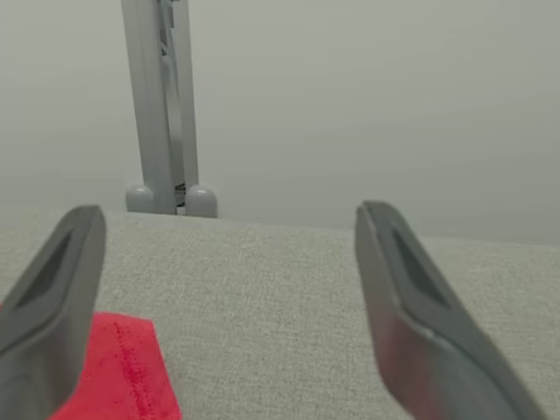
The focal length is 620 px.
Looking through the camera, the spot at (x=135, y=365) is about 11.2 inches away.
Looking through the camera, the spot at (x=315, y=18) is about 25.1 inches away.
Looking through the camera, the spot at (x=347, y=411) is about 11.5 inches away.
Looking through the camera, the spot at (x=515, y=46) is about 24.5 inches away.
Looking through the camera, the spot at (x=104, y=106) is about 28.3 inches away.
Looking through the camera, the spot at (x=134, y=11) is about 25.9 inches away.
